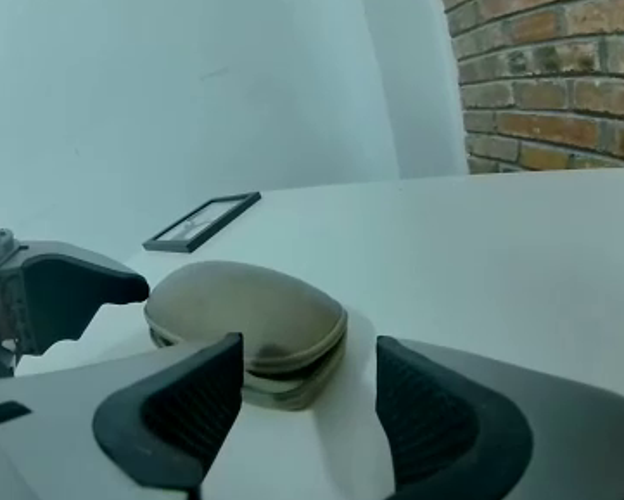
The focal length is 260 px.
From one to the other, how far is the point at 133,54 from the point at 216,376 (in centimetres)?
80.0

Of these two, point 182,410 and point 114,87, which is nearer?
point 182,410

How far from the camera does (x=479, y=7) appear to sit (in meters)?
0.327

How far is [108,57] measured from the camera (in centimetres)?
46.8

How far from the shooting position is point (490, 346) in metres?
0.144

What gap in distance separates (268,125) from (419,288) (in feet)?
1.961

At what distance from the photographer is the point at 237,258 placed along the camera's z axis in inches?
13.00

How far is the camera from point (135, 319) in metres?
0.266

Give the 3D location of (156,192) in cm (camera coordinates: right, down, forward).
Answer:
(-45.0, -15.4, 66.9)

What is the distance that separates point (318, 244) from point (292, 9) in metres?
0.638

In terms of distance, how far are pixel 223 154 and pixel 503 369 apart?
28.29 inches

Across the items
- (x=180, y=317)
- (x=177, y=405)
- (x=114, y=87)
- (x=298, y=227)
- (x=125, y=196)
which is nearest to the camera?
(x=177, y=405)

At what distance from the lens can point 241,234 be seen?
39.1cm

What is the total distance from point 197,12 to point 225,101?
9.96 inches

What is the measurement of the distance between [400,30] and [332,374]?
2.159ft

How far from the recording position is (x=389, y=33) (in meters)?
0.448

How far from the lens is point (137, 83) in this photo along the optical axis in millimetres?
521

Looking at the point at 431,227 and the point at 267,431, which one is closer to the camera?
the point at 267,431

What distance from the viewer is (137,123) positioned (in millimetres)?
570

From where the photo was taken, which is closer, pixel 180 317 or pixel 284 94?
pixel 180 317

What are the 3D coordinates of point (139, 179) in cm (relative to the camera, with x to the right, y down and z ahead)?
(-49.7, -19.0, 64.2)

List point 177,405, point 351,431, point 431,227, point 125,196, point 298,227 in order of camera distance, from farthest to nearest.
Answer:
point 125,196 > point 298,227 > point 431,227 > point 351,431 > point 177,405

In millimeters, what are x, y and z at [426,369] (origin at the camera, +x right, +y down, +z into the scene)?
(37, 40, 80)
